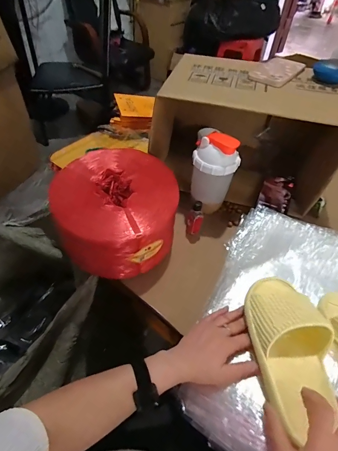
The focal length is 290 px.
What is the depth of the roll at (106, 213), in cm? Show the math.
Edge pixels: (48, 205), (178, 205)
Actual span ≈ 28.7 cm
Apparent span = 178 - 48 = 130 px
Depth = focal length * actual span / apparent span = 290 * 28.7 / 130 = 64.0 cm
